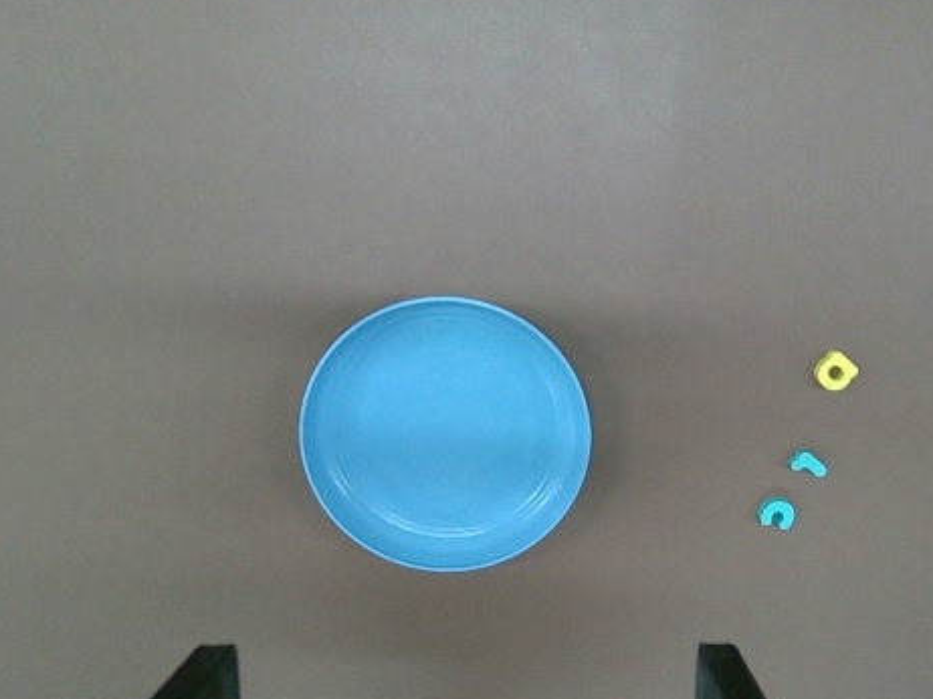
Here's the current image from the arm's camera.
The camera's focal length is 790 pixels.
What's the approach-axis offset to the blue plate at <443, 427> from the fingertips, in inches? 15.3 inches
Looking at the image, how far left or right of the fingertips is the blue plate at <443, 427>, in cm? Left 4.4 centimetres
